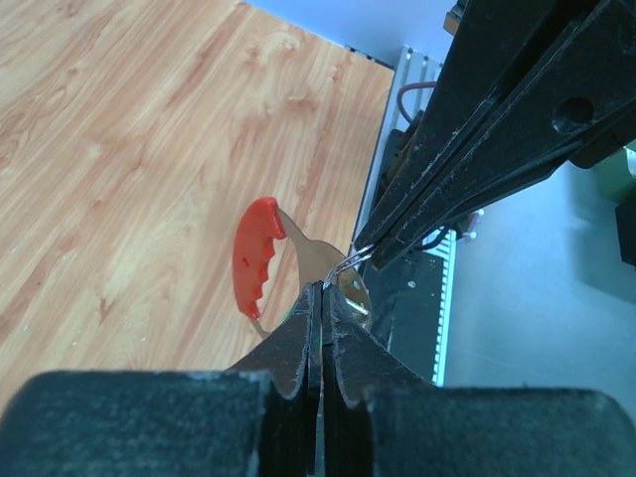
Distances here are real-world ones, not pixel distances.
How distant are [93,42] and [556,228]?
664 millimetres

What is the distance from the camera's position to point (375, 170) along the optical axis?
22.11 inches

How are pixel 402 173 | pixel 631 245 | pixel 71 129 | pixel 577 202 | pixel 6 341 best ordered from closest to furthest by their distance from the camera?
pixel 402 173 < pixel 6 341 < pixel 71 129 < pixel 631 245 < pixel 577 202

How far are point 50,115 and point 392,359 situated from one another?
501 millimetres

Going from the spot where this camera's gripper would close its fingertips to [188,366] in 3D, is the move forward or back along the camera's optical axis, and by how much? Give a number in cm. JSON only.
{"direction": "forward", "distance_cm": 23.0}

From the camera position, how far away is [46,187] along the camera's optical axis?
41.9 centimetres

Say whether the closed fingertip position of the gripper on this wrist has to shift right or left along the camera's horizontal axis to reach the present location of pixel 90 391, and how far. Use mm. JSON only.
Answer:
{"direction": "left", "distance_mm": 18}

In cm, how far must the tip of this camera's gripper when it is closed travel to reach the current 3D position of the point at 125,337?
29.0

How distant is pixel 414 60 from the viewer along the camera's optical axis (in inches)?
28.12

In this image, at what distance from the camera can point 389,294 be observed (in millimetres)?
473

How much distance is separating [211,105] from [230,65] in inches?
3.28

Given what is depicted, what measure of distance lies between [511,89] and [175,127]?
0.455m

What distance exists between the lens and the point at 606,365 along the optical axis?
1.707 ft

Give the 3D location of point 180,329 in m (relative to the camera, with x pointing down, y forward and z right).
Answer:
(0.083, 0.392, -0.125)

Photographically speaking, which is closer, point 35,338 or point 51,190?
point 35,338

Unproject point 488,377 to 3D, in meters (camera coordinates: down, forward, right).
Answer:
(0.151, 0.462, 0.186)

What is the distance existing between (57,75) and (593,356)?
28.22 inches

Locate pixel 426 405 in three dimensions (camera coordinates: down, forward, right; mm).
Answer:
(13, 32, 8)

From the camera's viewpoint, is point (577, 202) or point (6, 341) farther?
point (577, 202)

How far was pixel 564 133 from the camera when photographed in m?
0.103

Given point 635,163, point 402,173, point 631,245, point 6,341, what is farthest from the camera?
point 635,163

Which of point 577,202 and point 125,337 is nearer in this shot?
point 125,337

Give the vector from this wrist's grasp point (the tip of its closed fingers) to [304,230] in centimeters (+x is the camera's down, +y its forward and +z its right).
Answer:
(-2.8, 33.7, -1.6)

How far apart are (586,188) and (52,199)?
0.743 m

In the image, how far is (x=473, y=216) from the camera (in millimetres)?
564

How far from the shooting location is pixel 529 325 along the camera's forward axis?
51.3 centimetres

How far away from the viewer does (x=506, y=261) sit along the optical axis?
55.2cm
